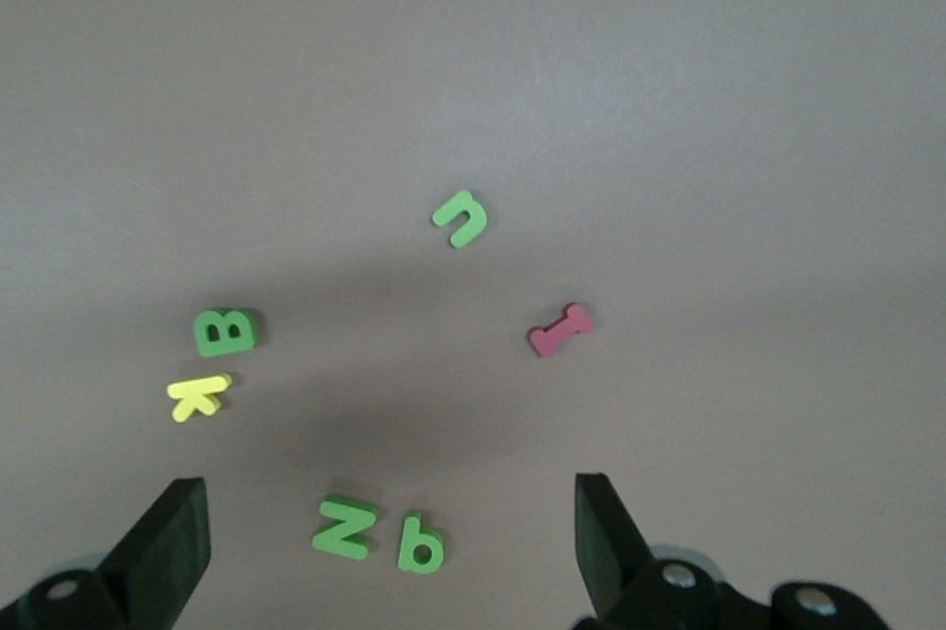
Could you tell me the side and height adjustment to line the gripper up with the small green letter at (421, 553)? A rough figure will do.
Answer: Right by 1 cm, down by 13 cm
The small green letter at (421, 553) — how far ahead of the fingertips along the approach axis? A rough figure will do.
Answer: 17 cm
